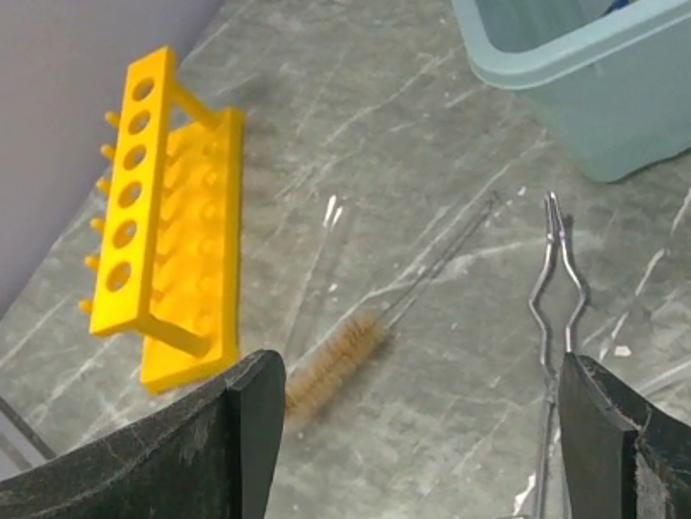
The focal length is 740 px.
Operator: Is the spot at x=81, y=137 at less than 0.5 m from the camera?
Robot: no
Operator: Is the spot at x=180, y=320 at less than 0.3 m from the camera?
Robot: no
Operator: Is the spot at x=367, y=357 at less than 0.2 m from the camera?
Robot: no
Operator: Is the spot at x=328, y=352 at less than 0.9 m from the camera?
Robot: yes
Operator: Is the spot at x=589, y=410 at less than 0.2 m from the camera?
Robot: yes
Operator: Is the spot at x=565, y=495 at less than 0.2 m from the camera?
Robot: no
